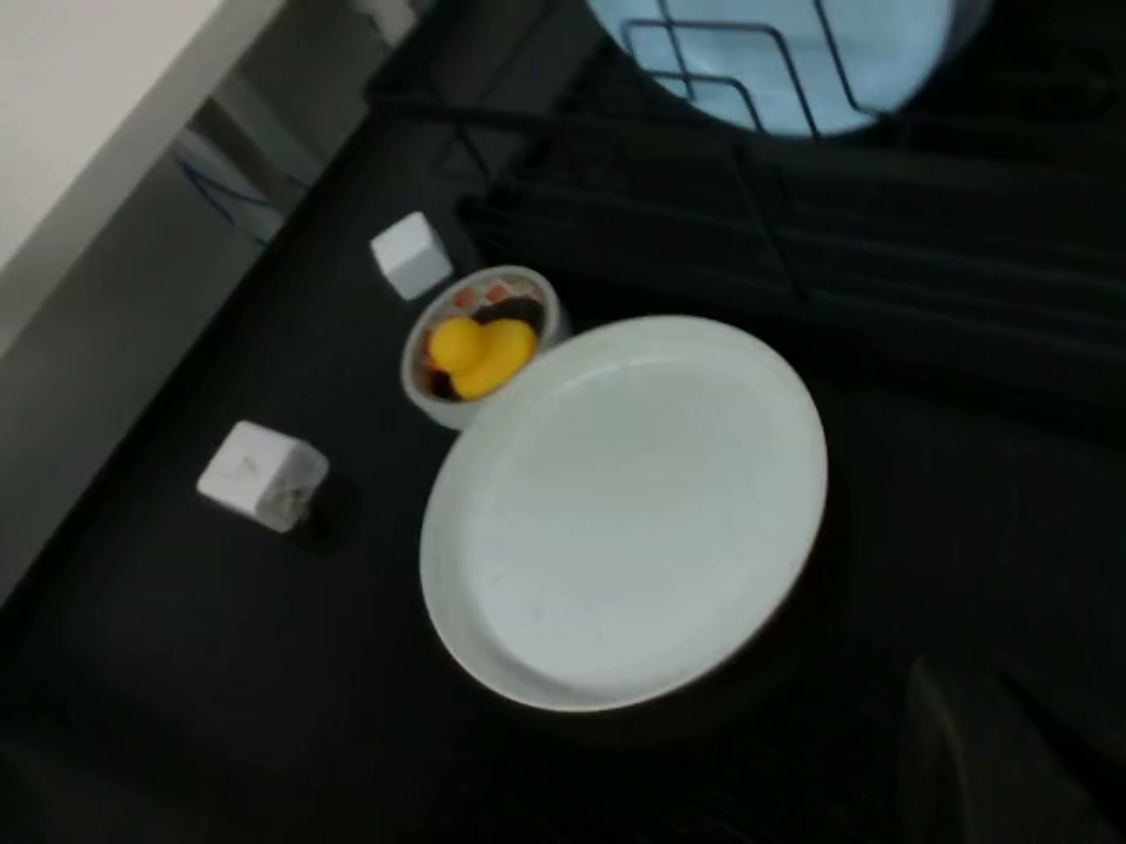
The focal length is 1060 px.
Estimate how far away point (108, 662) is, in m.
0.566
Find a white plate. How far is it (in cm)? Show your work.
Pixel: (623, 510)
Opposite edges: (463, 664), (788, 365)
Size in pixels = sqrt((788 - 463)**2 + (664 - 365)**2) = 442 px
Physical size ~ 18.5 cm
Depth = focal length * physical size / size in pixels = 1060 * 18.5 / 442 = 44.4 cm
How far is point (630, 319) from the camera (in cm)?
52.5
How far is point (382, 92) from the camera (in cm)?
54.2
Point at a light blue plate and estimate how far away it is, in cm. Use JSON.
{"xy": [892, 43], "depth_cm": 45.1}
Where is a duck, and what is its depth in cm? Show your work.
Pixel: (479, 356)
Opposite edges: (447, 372), (518, 320)
Size in pixels = sqrt((518 - 447)**2 + (372 - 320)**2) = 88 px
Physical size ~ 4.4 cm
Depth = focal length * physical size / size in pixels = 1060 * 4.4 / 88 = 53.0 cm
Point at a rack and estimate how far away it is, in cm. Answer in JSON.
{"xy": [943, 238], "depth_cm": 46.1}
